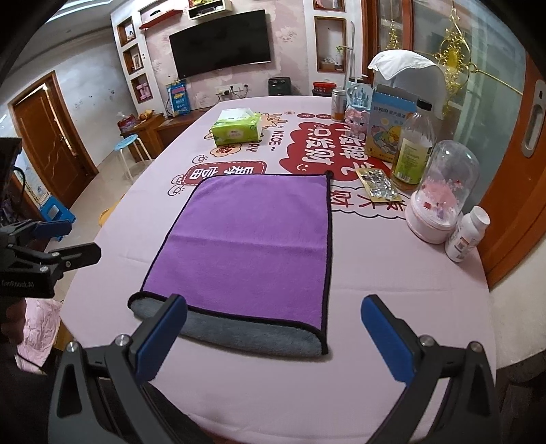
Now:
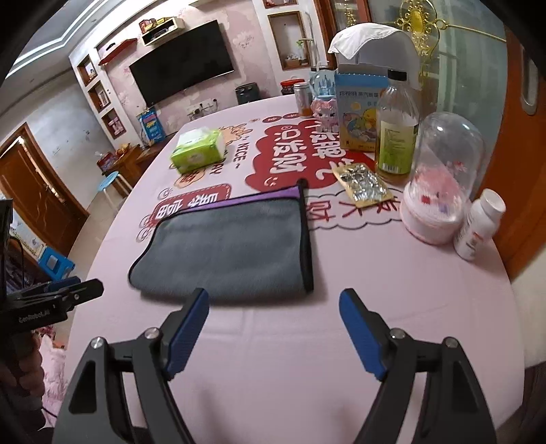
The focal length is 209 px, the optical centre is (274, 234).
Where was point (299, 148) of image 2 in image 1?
[328, 145]
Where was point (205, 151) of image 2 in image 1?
[245, 130]
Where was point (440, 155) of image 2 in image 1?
[444, 174]
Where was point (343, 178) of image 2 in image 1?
[363, 177]
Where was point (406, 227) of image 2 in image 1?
[408, 225]
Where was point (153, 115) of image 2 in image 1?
[182, 88]
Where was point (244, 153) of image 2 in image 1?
[279, 139]
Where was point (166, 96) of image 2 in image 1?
[199, 71]
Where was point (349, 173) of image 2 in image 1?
[369, 174]
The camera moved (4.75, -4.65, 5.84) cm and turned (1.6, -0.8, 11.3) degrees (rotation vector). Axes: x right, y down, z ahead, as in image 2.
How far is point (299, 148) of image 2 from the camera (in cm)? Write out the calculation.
Same point in image 1: (328, 145)
Lens distortion: too large to triangulate
Depth ~ 46.4 cm
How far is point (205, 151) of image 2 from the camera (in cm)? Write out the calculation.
Same point in image 1: (245, 130)
Lens distortion: too large to triangulate
Depth ~ 47.7 cm
